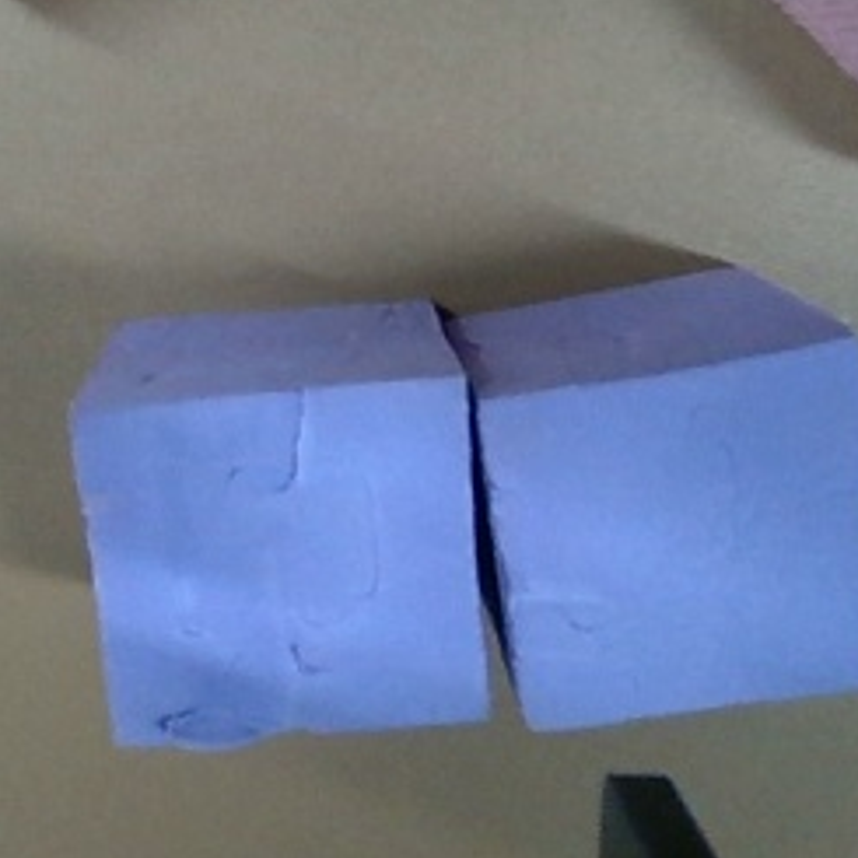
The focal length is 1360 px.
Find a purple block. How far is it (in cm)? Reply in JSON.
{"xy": [677, 436], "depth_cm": 21.0}
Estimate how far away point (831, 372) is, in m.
0.21
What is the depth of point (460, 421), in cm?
21.1
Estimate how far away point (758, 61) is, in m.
0.26
